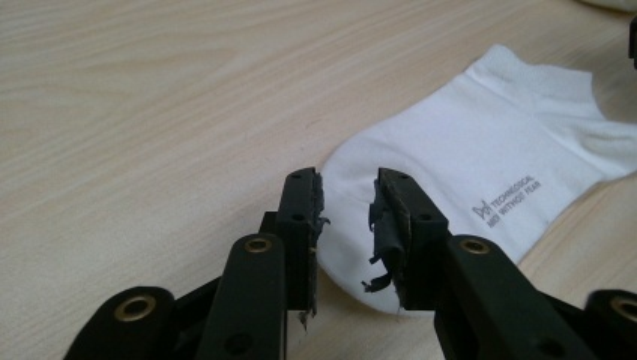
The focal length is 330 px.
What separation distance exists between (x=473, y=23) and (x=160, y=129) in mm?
198

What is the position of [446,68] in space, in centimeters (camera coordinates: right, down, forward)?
(7.3, -6.4, 18.4)

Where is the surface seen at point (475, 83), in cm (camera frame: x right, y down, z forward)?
(8.6, -5.4, 17.9)

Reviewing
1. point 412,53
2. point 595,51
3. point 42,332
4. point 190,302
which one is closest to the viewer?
point 190,302

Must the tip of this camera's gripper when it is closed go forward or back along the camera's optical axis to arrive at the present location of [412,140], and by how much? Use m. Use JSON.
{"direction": "forward", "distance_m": 0.041}

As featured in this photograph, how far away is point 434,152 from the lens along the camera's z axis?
0.501 ft

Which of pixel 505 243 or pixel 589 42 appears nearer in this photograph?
pixel 505 243

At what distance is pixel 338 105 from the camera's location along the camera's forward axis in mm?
159

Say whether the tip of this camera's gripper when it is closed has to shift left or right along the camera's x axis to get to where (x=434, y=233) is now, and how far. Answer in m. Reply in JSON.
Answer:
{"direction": "right", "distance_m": 0.017}

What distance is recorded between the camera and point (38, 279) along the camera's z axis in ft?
0.348

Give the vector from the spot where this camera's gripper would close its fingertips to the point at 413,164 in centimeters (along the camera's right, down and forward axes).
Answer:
(3.3, -1.5, 3.4)

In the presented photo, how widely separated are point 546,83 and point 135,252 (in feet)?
0.711

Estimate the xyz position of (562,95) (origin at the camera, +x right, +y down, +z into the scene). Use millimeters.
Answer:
(135, -47, 179)

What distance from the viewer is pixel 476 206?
0.141m

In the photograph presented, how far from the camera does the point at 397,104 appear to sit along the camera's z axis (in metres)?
0.165

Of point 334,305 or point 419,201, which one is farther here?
point 334,305

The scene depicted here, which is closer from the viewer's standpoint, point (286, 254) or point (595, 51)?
point (286, 254)

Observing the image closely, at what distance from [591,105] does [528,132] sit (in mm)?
49

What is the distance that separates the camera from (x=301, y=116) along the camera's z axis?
153 millimetres

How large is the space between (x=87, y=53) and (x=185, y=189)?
9.1 cm

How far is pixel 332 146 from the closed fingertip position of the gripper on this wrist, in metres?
0.041

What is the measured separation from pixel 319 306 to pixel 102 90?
133 millimetres

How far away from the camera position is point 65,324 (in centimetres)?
10.1

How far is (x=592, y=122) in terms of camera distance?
169mm

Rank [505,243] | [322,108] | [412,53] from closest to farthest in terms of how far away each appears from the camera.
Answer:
[505,243] < [322,108] < [412,53]

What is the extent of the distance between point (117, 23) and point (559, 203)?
0.233m

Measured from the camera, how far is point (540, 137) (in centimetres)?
16.6
